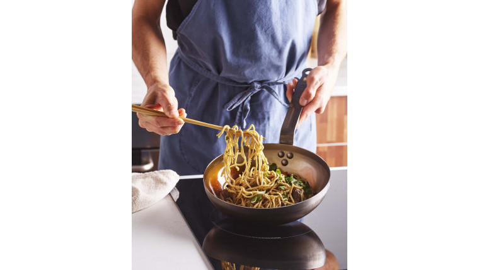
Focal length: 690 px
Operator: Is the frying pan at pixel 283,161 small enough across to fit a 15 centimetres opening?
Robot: No.
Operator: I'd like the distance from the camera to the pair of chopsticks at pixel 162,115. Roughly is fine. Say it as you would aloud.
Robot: One hundred forty-three centimetres.
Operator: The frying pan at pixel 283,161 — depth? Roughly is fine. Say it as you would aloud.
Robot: One hundred fifty-three centimetres.
